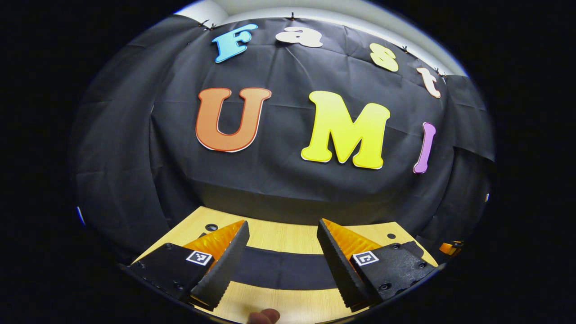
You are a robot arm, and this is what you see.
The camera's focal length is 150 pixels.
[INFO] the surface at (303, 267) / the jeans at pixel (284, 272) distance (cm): 7.1
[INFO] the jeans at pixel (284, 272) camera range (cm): 31.6
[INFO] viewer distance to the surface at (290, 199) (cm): 55.0
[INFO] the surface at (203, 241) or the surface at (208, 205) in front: surface at (203, 241)
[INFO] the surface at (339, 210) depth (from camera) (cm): 57.9
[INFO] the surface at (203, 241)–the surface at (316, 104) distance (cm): 53.9
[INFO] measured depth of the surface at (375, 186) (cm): 54.8
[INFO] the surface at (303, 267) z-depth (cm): 34.9
